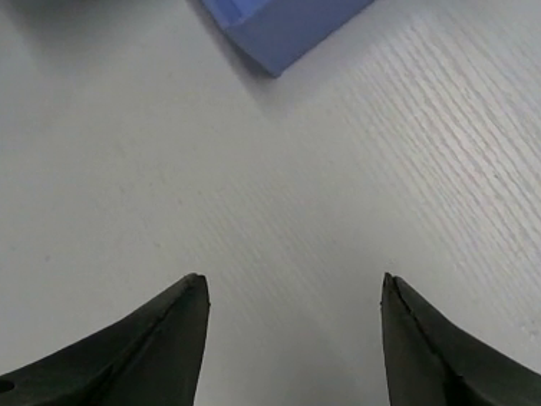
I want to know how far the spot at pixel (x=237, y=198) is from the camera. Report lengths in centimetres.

The depth is 31.0 centimetres.

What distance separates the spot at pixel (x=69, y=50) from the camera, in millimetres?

348 millimetres.

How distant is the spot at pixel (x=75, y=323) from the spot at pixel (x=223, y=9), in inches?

About 7.7 inches.

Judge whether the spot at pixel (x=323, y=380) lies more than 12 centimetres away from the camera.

yep

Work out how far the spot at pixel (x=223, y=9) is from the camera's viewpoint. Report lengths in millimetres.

I'd estimate 270 millimetres.

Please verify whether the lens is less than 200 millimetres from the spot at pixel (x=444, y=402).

yep

